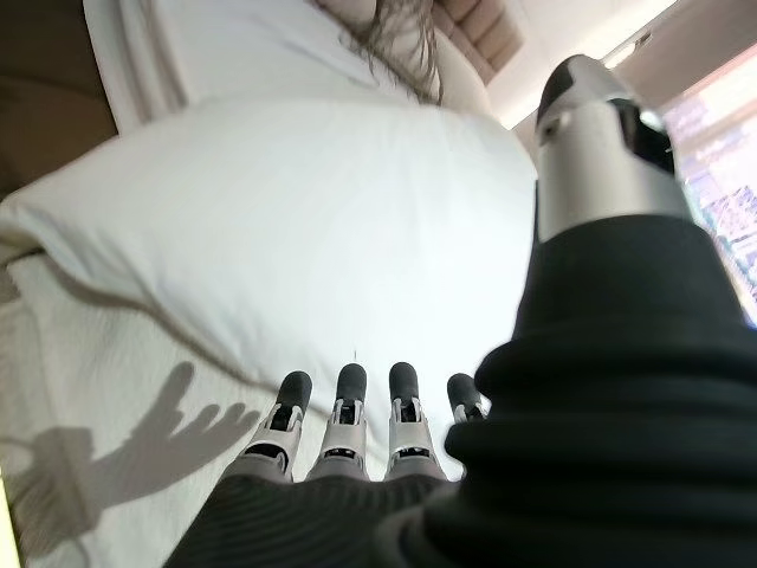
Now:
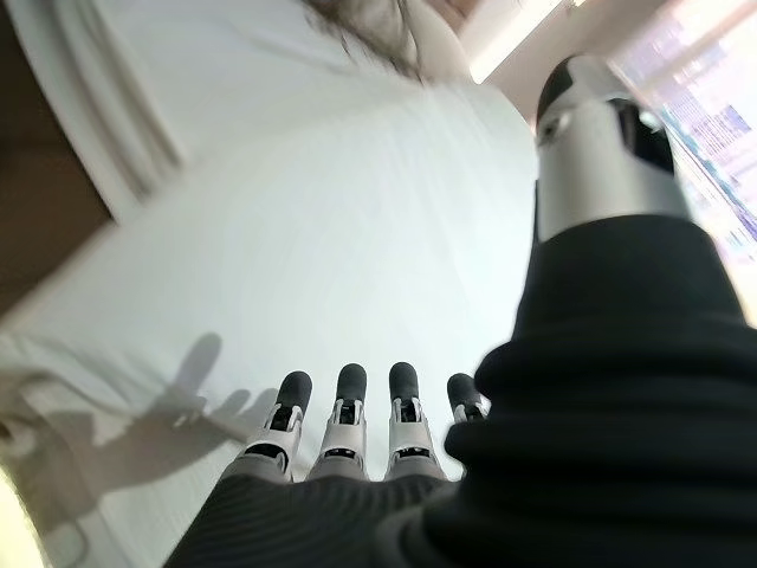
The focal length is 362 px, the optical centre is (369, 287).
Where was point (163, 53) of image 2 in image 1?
[194, 26]
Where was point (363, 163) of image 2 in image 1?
[348, 139]
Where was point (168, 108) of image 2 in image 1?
[185, 66]
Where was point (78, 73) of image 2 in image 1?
[120, 35]
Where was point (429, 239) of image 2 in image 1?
[397, 215]
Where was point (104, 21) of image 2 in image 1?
out of view
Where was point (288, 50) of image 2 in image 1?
[312, 54]
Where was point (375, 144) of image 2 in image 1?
[365, 130]
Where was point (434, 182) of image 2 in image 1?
[416, 175]
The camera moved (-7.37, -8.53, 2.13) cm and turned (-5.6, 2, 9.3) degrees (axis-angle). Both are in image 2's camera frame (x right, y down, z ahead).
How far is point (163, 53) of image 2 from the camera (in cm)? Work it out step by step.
Same point in image 1: (194, 26)
Lens distortion: small
Corrected for the turn = (194, 26) rotated by (5.6, -2, -9.3) degrees = (117, -1)
Shift in y = -1 - 53 = -54 px
Pixels from centre = -1 - 287 = -288 px
Depth = (focal length * move down - pixels from centre * move ahead) / shift = (362 * (-8.53) - (-288) * 2.13) / (-54) = (-3087.86 - (-613.44)) / (-54) = -2474.42 / (-54) = 45.8 cm
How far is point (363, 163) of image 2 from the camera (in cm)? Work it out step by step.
Same point in image 1: (348, 139)
Lens distortion: small
Corrected for the turn = (348, 139) rotated by (5.6, -2, -9.3) degrees = (306, 102)
Shift in y = 102 - 163 = -61 px
Pixels from centre = 102 - 287 = -185 px
Depth = (focal length * move down - pixels from centre * move ahead) / shift = (362 * (-8.53) - (-185) * 2.13) / (-61) = (-3087.86 - (-394.05)) / (-61) = -2693.81 / (-61) = 44.2 cm
